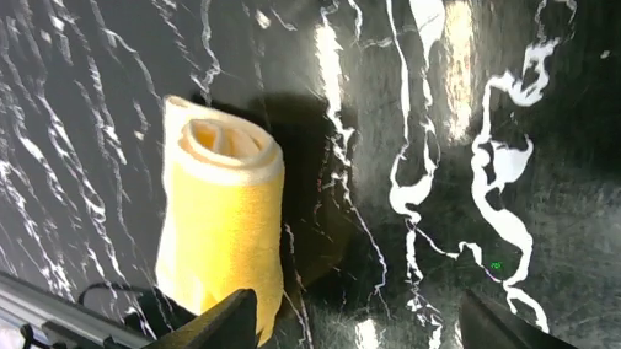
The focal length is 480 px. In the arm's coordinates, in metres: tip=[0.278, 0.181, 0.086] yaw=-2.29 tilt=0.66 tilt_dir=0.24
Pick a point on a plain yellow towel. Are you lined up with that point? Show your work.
Plain yellow towel: at (223, 161)
Going straight down, the gripper lands at: (455, 208)
Offset right in the image ≈ -0.096 m
Offset up in the image ≈ 0.014 m
Image right, in the arm's axes = (cos(yaw), sin(yaw)) = (cos(-2.29), sin(-2.29)) = (-0.659, -0.752)
Image up, in the arm's axes = (-sin(yaw), cos(yaw)) = (0.752, -0.659)
Move = offset right × image right + offset up × image up = -0.096 × (-0.659, -0.752) + 0.014 × (0.752, -0.659) = (0.074, 0.063) m
Goal = tip + move = (0.278, 0.181) + (0.074, 0.063) = (0.352, 0.244) m
Distance to move = √(0.074² + 0.063²) = 0.097 m
Lined up (within 0.02 m)? 0.097 ≥ 0.02, so no
